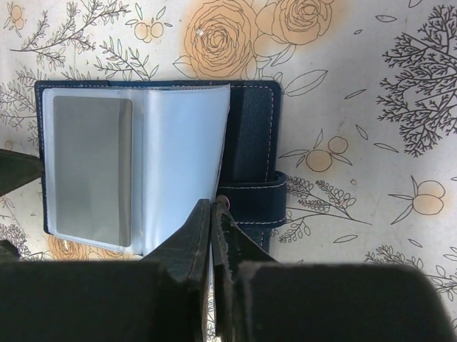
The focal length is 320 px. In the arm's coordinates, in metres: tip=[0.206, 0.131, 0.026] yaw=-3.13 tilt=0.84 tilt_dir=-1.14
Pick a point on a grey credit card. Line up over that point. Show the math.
Grey credit card: pixel (91, 169)
Spot straight below the gripper: (229, 198)
Offset right in the picture ≈ -0.081 m
Offset up in the picture ≈ 0.015 m
Picture right, in the arm's axes = (cos(yaw), sin(yaw)) = (cos(-3.13), sin(-3.13)) = (-1.000, -0.012)
Picture up, in the arm's axes = (-sin(yaw), cos(yaw)) = (0.012, -1.000)
Move = offset right × picture right + offset up × picture up = -0.081 × (-1.000, -0.012) + 0.015 × (0.012, -1.000) = (0.081, -0.014) m
Goal = tip + move = (0.206, 0.131) + (0.081, -0.014) = (0.287, 0.117) m
Length of the move = √(0.081² + (-0.014)²) = 0.082 m
Lined up before moving (within 0.02 m)? 0.082 ≥ 0.02, so no
